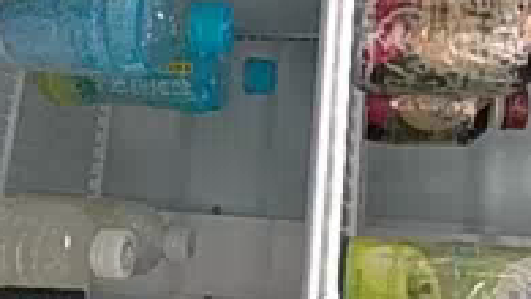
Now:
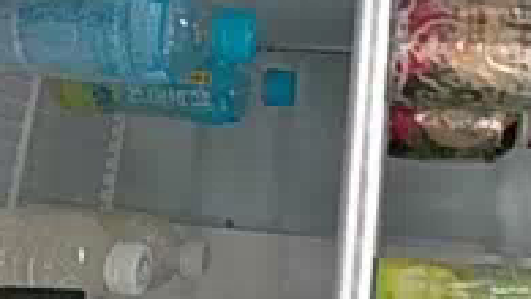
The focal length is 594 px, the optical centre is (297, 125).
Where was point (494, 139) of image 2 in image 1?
[467, 123]
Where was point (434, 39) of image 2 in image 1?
[399, 28]
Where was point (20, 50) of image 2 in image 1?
[2, 45]
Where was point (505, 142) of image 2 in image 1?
[477, 125]
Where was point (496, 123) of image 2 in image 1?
[469, 107]
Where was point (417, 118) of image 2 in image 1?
[393, 103]
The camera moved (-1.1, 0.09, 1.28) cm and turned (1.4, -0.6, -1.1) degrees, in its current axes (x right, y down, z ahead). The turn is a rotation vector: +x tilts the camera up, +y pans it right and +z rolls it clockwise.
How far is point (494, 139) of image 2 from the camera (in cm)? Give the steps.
Same point in image 1: (467, 123)
Lens distortion: small
Corrected for the turn = (467, 123) rotated by (-1.4, 0.6, 1.1) degrees = (474, 141)
Parallax in x = 474 − 494 = -20 px
Pixels from centre = 474 − 297 = 177 px
Depth = (focal length × move right − pixels from centre × move ahead) ÷ parallax = (594 × (-1.1) − 177 × 1.28) ÷ (-20) = (-653.4 − 226.56) ÷ (-20) = -879.96 ÷ (-20) = 44.0 cm
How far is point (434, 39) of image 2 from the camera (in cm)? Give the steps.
Same point in image 1: (399, 28)
Lens distortion: small
Corrected for the turn = (399, 28) rotated by (-1.4, 0.6, 1.1) degrees = (407, 45)
Parallax in x = 407 − 434 = -27 px
Pixels from centre = 407 − 297 = 110 px
Depth = (focal length × move right − pixels from centre × move ahead) ÷ parallax = (594 × (-1.1) − 110 × 1.28) ÷ (-27) = (-653.4 − 140.8) ÷ (-27) = -794.2 ÷ (-27) = 29.4 cm
